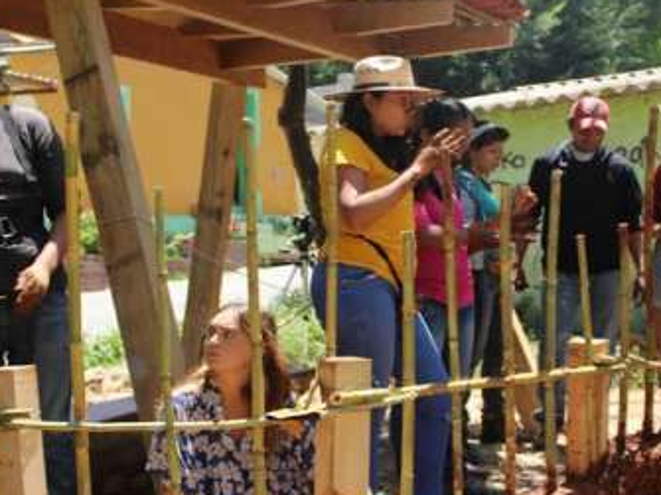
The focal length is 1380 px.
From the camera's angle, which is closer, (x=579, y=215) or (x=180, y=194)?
(x=579, y=215)

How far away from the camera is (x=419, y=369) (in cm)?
416

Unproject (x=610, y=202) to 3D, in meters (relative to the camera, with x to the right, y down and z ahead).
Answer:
(1.26, -0.20, 6.21)

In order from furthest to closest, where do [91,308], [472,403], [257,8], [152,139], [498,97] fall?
[152,139]
[91,308]
[498,97]
[472,403]
[257,8]

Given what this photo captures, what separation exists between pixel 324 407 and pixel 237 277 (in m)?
14.1

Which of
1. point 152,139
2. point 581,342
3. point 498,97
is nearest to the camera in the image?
point 581,342

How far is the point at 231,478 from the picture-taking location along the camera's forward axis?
12.5ft

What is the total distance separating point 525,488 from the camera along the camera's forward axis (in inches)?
215

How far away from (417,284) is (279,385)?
3.33 feet

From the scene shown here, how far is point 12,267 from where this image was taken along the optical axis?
409 cm

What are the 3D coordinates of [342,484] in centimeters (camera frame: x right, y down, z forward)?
(3, 60, 350)

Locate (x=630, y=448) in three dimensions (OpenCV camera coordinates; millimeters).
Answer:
(1004, 673, 4601)

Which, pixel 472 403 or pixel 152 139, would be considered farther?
pixel 152 139

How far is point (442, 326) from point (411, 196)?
0.84m

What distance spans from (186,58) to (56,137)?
252 centimetres

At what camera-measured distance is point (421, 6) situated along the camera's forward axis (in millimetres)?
6044

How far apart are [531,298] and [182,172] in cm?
1191

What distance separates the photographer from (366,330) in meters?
4.16

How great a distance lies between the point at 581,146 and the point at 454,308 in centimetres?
268

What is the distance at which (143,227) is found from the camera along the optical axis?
4.37m

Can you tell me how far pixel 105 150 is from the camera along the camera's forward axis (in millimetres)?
4426

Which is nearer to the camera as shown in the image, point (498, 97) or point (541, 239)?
point (541, 239)

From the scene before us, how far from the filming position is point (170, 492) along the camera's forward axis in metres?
3.55
